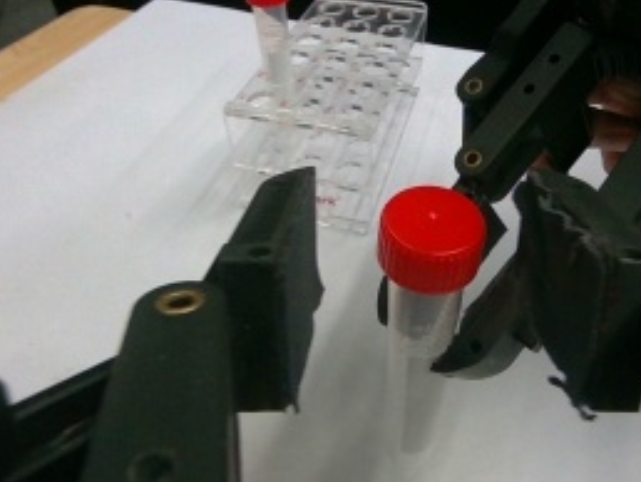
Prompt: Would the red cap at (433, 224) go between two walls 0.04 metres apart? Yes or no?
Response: Yes

